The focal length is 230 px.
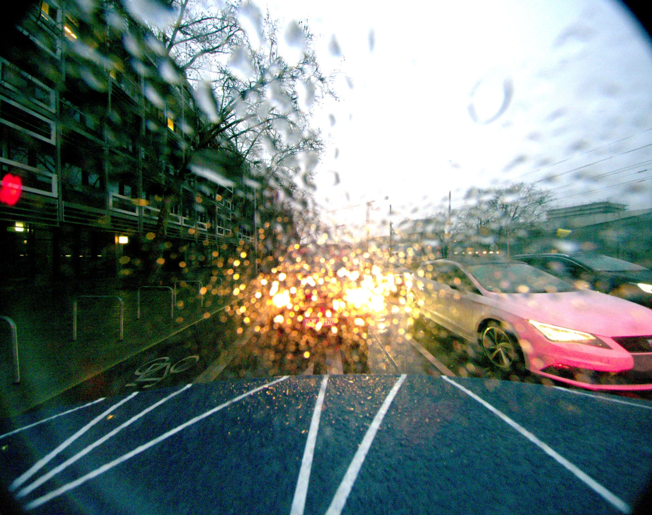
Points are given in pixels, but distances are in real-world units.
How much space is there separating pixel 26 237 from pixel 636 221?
203 ft

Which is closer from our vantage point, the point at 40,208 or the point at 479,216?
the point at 40,208

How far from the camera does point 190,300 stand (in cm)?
927

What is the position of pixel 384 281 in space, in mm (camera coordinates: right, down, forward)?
(2474, 900, 9880)

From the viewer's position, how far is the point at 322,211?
51.6 meters

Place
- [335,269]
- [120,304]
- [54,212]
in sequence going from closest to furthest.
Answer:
[335,269], [120,304], [54,212]

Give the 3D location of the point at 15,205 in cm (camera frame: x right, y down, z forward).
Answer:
(-1285, -223, 945)

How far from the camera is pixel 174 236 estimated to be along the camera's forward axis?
21.7 m

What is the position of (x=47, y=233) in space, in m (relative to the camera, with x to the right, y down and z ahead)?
(-17.83, -1.69, 14.60)

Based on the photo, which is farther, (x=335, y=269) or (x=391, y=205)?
(x=391, y=205)

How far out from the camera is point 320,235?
6361 cm

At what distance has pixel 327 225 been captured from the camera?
206 ft

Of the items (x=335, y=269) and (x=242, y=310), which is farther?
(x=242, y=310)

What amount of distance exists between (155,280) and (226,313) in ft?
21.4

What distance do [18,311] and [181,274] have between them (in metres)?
15.2

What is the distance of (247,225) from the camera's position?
41.0m

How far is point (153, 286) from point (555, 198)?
261 ft

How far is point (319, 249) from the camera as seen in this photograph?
545 centimetres

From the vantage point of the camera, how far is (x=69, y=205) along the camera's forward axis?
11.6 m

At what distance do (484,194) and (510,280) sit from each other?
2867 inches

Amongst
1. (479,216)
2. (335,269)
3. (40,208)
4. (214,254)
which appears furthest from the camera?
(479,216)

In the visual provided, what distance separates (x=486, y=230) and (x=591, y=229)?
792 inches

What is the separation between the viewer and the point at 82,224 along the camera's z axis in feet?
43.1
